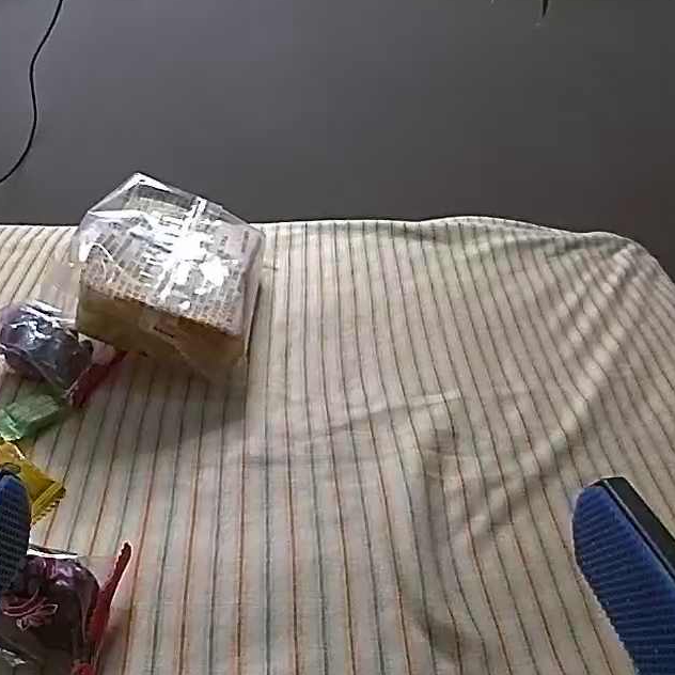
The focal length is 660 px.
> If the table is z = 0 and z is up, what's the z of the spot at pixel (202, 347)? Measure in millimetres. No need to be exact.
About 22mm.
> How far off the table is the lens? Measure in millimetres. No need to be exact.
About 204mm.
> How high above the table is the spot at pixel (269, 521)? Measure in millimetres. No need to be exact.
About 0mm.
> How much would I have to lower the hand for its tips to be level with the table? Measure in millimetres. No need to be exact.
About 103mm.
